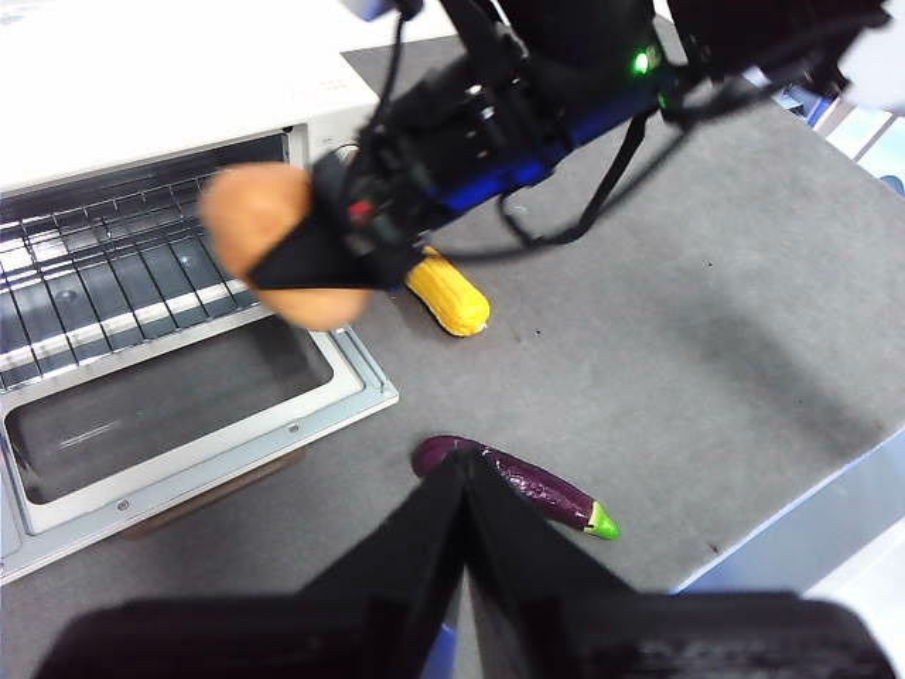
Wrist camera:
For alignment with the potato at (x=262, y=225), what lateral step should the arm take? No need to be exact.
Left by 103 millimeters

How far ahead of your fingertips is the potato at (x=262, y=225), counting only the way the gripper faces? No need to be exact.
221 millimeters

